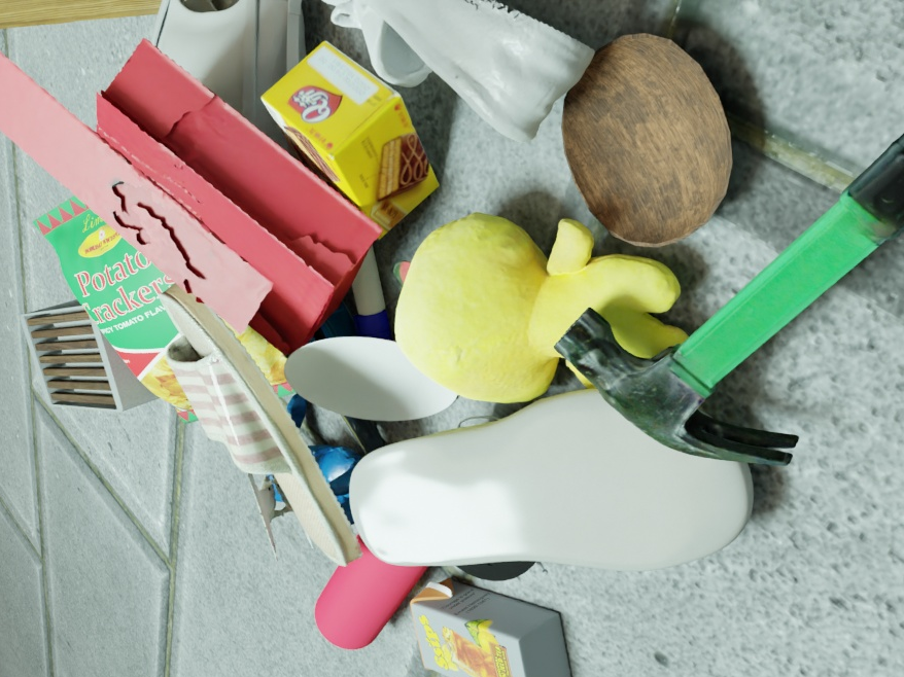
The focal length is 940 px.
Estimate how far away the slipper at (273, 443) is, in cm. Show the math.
Edge pixels: (160, 295), (345, 565)
Physical size across the line of sight ≈ 25.3 cm
Size in pixels = √((345 - 160)² + (565 - 295)²) = 327 px
Distance = focal length × physical size / size in pixels = 940 × 25.3 / 327 = 72.7 cm
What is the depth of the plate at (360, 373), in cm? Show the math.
Edge pixels: (285, 372), (456, 395)
Physical size across the line of sight ≈ 13.3 cm
Size in pixels = √((456 - 285)² + (395 - 372)²) = 173 px
Distance = focal length × physical size / size in pixels = 940 × 13.3 / 173 = 72.3 cm
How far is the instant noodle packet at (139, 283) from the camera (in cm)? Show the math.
Edge pixels: (51, 209), (288, 397)
Physical size across the line of sight ≈ 28.4 cm
Size in pixels = √((288 - 51)² + (397 - 209)²) = 303 px
Distance = focal length × physical size / size in pixels = 940 × 28.4 / 303 = 88.1 cm
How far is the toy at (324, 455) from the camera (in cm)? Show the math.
Edge pixels: (297, 394), (282, 502)
Physical size across the line of sight ≈ 9.9 cm
Size in pixels = √((297 - 282)² + (502 - 394)²) = 109 px
Distance = focal length × physical size / size in pixels = 940 × 9.9 / 109 = 85.4 cm
